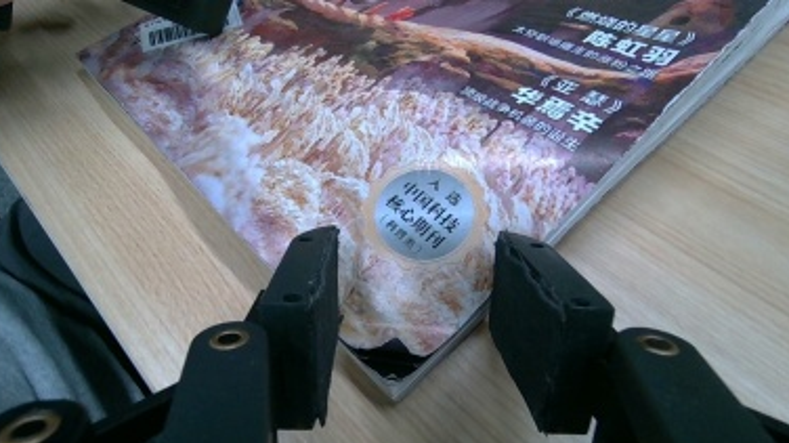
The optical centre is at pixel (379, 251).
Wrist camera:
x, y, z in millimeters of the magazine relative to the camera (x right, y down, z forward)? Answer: [12, -34, 121]
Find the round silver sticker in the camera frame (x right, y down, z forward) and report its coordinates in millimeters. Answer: [10, -9, 104]
